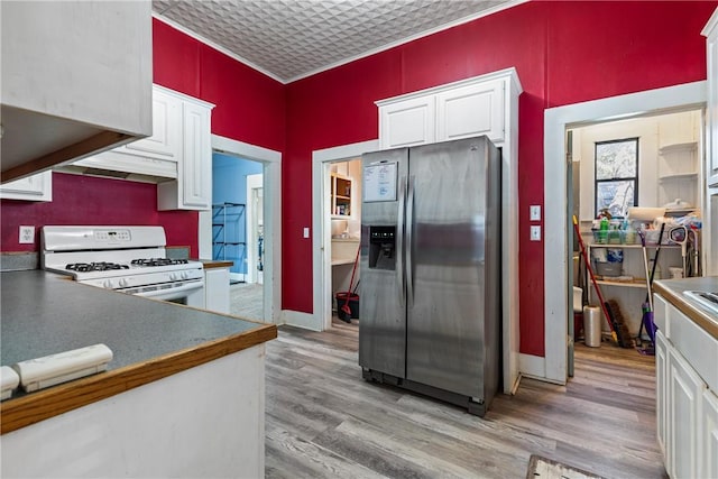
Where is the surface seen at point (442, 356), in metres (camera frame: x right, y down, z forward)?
(0.55, 0.77, 2.25)

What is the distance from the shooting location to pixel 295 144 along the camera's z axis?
4.08 meters

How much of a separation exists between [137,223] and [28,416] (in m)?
2.71

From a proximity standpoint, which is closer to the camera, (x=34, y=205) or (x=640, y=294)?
(x=34, y=205)

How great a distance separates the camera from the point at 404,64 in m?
3.30

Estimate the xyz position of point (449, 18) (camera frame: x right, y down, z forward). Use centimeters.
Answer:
(78, -192, 297)

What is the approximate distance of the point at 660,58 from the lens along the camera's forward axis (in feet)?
7.48

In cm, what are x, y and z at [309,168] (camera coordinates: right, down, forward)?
(-58, -82, 397)

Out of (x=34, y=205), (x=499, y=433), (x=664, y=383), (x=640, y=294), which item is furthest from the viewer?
(x=640, y=294)

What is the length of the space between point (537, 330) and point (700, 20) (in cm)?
229

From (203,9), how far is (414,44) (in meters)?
1.86

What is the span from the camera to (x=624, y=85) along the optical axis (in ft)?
7.82

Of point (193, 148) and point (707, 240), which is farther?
point (193, 148)

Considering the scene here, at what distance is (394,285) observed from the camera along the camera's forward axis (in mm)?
2443

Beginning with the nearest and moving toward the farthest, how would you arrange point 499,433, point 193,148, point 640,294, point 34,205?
point 499,433 → point 34,205 → point 193,148 → point 640,294

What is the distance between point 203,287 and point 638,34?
3.62m

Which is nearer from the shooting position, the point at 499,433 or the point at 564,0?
the point at 499,433

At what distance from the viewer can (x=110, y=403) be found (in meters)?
0.64

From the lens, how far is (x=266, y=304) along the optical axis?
4102mm

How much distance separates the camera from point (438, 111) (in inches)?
104

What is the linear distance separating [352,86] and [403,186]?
5.94ft

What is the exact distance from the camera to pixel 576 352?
10.5 feet

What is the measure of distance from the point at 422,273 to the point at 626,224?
2714mm
